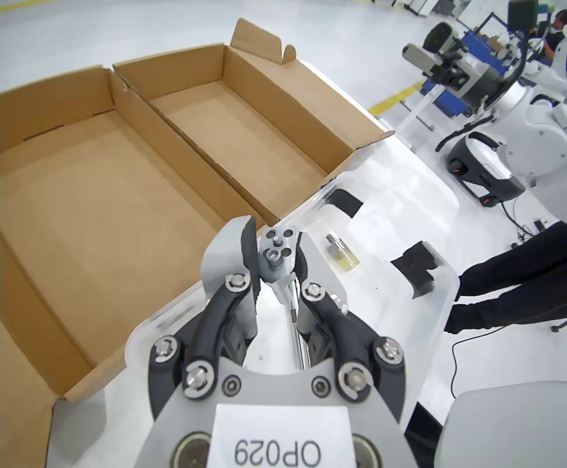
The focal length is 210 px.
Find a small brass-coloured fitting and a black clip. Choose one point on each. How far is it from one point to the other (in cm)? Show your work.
Small brass-coloured fitting: pixel (339, 256), depth ≈ 32.0 cm
Black clip: pixel (418, 265), depth ≈ 27.8 cm
Offset in the image plane ≈ 9.5 cm
Depth offset = 32.0 − 27.8 = 4.2 cm
Straight-line distance = √(offset in the image plane² + depth offset²) = √(9.5² + 4.2²) = 10.4 cm
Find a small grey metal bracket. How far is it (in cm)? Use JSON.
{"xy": [276, 256], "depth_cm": 12.0}
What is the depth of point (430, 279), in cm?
27.5
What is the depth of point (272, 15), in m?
2.180
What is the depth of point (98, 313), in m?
0.200
